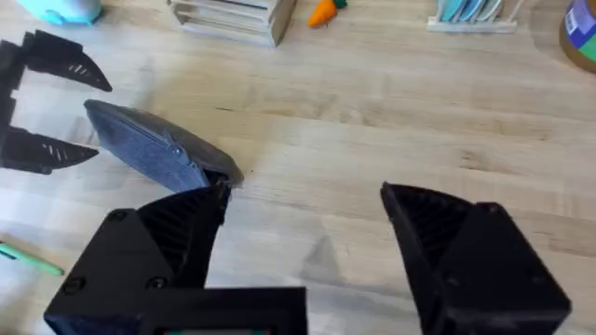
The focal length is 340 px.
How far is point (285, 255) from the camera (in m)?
0.454
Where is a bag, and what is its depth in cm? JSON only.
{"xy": [159, 148], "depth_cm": 43.7}
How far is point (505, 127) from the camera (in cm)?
47.2
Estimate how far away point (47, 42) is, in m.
0.414
